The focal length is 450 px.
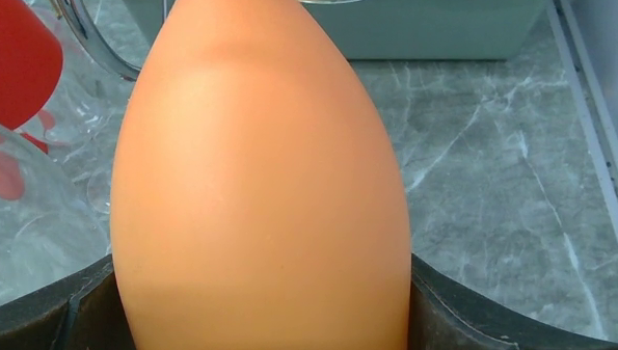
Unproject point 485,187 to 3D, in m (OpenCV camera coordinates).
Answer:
(0.157, 0.011, 0.411)

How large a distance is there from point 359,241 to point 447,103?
16.21 inches

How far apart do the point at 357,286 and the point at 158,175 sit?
0.140ft

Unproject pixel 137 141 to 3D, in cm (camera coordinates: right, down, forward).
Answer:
(-3.4, -0.6, 8.7)

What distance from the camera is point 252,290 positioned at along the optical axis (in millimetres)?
79

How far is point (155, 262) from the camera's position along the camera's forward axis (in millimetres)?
82

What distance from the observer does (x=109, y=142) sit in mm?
459

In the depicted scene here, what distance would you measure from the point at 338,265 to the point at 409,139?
375 millimetres

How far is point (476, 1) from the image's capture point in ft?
1.345

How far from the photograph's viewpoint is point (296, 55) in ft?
0.285

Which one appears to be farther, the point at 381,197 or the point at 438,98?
the point at 438,98

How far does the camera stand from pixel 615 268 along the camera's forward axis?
1.198ft

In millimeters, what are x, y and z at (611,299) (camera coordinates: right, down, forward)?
(231, 96, 352)

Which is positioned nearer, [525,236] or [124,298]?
[124,298]

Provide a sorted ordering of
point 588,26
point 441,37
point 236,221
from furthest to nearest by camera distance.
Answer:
point 588,26 → point 441,37 → point 236,221

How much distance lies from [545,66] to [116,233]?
508 mm

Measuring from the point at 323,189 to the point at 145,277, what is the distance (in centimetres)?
3.8

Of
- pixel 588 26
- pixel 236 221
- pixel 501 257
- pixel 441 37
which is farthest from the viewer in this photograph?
pixel 588 26

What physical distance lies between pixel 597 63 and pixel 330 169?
1.852 ft

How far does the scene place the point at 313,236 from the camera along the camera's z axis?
0.081 metres

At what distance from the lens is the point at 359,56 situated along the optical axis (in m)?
0.493

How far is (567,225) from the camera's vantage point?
1.271ft

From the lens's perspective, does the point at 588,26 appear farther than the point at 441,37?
Yes
